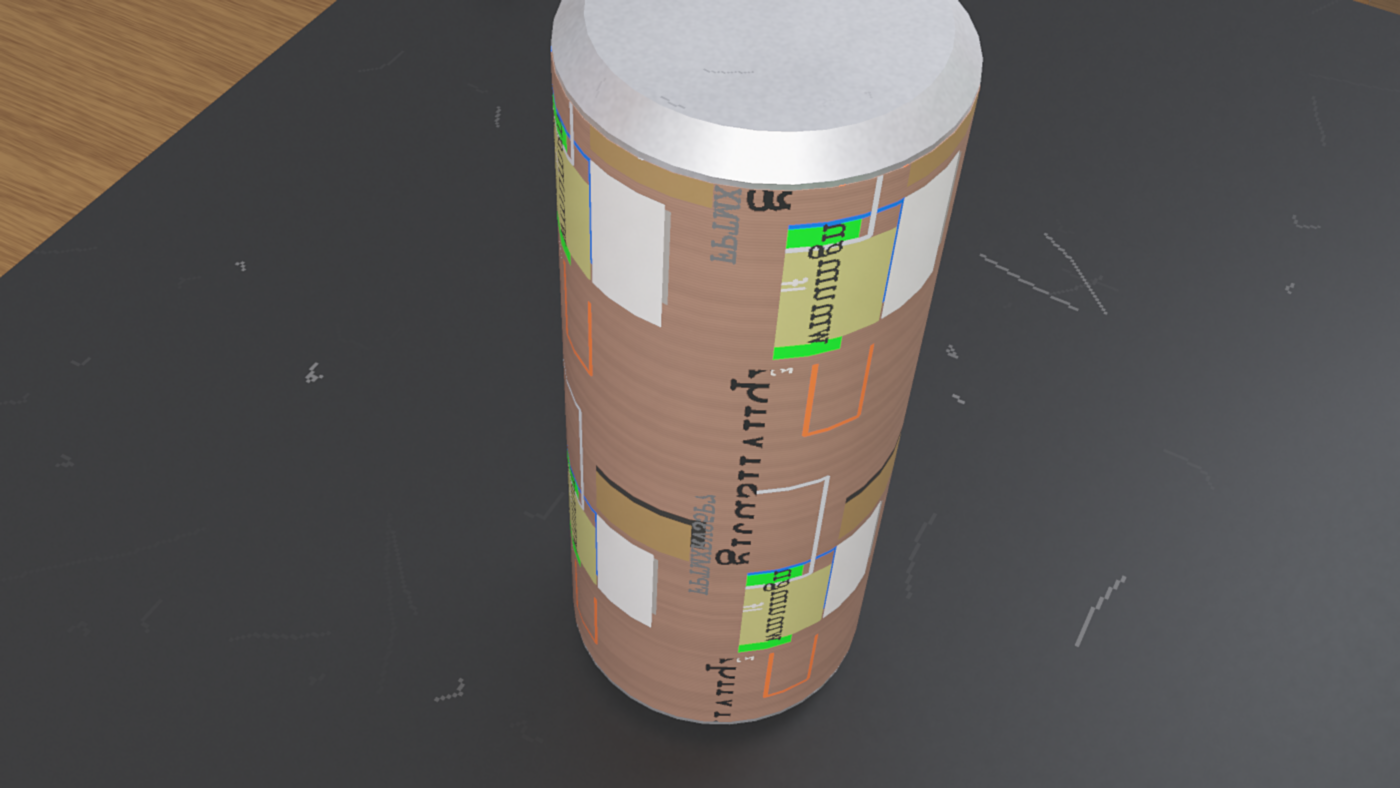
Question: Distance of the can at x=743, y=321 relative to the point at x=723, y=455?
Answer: roughly 3 centimeters

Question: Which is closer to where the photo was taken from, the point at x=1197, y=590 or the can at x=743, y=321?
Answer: the can at x=743, y=321

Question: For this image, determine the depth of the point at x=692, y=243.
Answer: roughly 18 centimeters

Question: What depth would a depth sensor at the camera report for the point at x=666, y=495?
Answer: roughly 22 centimeters

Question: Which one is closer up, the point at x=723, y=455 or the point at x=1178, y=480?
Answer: the point at x=723, y=455

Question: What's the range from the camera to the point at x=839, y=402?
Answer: roughly 20 centimeters

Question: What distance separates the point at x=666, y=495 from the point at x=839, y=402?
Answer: roughly 3 centimeters

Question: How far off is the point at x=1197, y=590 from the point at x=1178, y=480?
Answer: roughly 3 centimeters

